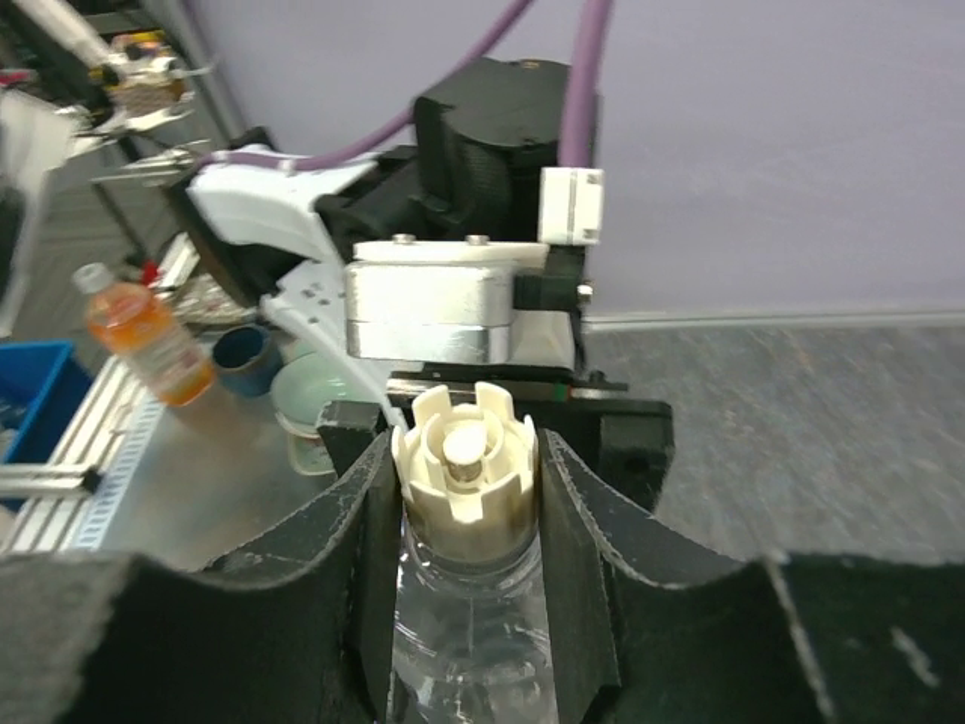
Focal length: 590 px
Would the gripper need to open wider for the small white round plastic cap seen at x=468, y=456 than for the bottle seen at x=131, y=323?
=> no
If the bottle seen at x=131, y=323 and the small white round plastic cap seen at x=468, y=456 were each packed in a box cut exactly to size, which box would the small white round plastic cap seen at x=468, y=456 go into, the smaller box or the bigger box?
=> the smaller box
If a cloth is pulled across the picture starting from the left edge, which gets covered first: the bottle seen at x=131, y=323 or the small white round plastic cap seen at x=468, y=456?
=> the bottle
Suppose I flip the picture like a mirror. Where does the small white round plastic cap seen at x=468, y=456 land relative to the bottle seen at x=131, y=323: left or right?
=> left
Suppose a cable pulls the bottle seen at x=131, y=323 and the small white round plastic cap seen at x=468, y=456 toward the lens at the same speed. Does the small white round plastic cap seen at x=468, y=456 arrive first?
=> yes
